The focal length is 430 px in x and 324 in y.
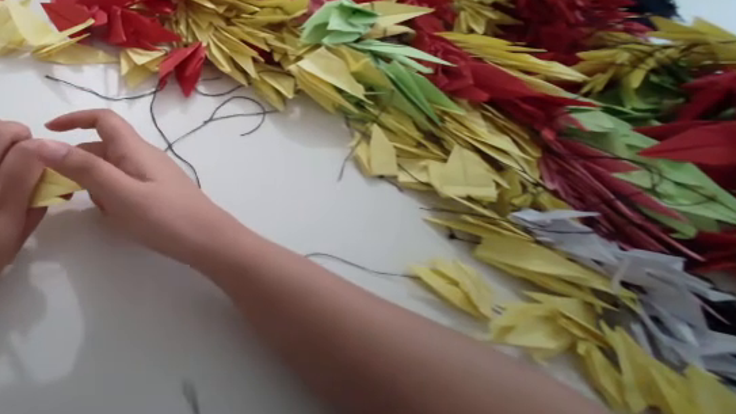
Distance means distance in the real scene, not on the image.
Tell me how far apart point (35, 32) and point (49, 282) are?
257 millimetres

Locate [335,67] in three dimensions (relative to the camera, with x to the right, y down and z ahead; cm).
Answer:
(-1.0, -13.9, 36.4)

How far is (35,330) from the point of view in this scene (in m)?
0.202

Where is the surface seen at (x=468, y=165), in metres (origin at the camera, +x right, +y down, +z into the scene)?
(0.063, -0.040, 0.377)

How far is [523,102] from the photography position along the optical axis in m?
0.425

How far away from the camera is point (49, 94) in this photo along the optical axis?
26.2cm

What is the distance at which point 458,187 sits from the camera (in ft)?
1.220

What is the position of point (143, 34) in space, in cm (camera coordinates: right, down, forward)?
(-15.2, -17.5, 30.0)

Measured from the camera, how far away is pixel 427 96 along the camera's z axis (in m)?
0.375

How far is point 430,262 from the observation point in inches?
13.72

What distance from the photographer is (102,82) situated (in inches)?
11.56

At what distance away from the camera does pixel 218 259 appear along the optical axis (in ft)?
0.670

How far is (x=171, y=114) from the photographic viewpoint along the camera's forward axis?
312mm

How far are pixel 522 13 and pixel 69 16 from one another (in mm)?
451
